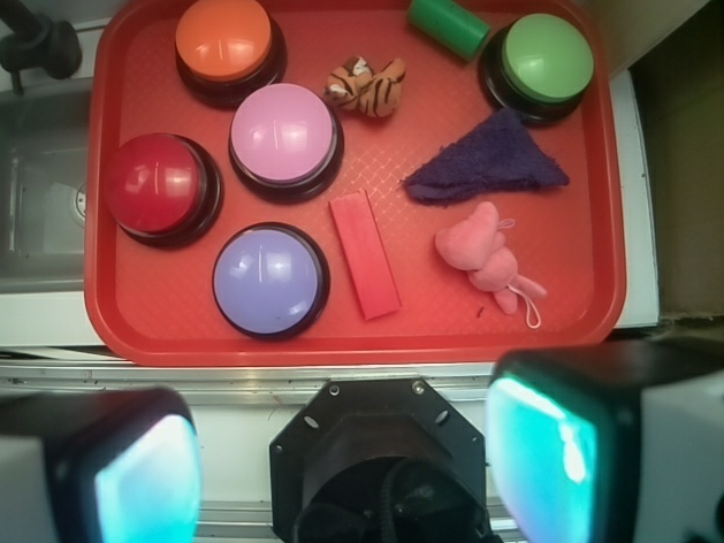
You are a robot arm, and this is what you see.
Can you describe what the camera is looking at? The camera looks down at a red tray holding five round, domed buttons in different colours, along with a tiger toy, a pink plush toy, a dark purple cloth, a red block and a green cylinder. Part of a metal sink is visible on the left. The gripper's two fingers, with glowing blue-green surfaces, show at the bottom corners.
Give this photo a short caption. Assorted buttons and toys on a tray
Is the gap between the camera and the pink plush toy located at (479, 254) smaller than 5 in? Write 1 for yes and 0 for no. 0
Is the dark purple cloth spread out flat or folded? It is folded or bunched into a roughly triangular shape.
